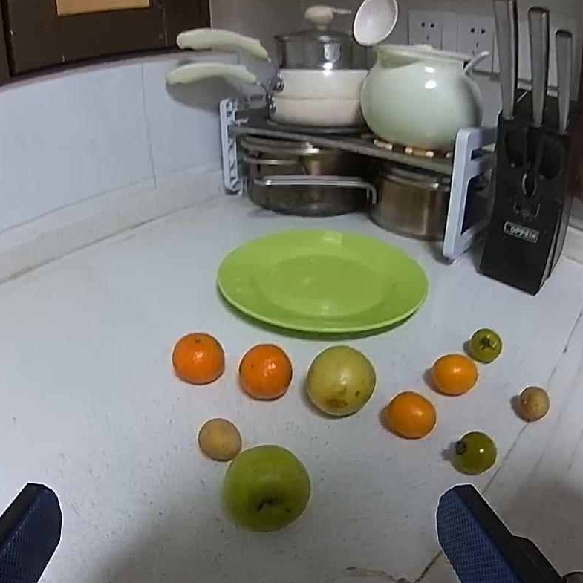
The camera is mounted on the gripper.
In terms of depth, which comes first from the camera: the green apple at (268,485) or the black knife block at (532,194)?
the green apple
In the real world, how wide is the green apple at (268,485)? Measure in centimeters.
4.9 cm
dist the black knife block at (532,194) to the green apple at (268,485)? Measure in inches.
16.8 in
